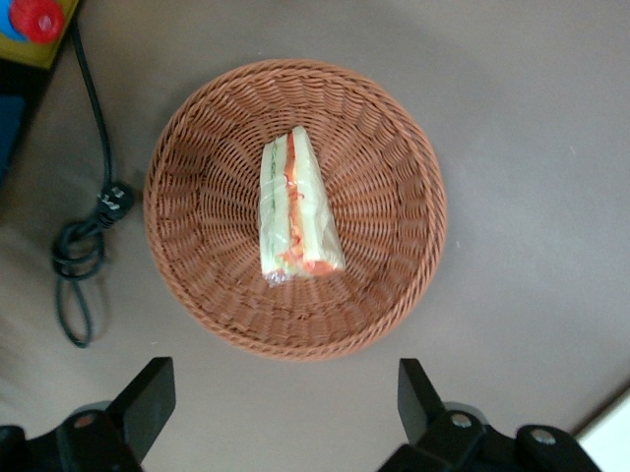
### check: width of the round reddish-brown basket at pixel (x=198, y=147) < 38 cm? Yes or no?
Yes.

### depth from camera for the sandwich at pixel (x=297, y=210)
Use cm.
31.5

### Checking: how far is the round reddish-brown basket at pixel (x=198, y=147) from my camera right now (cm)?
38.7

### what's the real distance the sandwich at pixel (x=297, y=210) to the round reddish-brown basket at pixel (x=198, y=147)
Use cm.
14.5

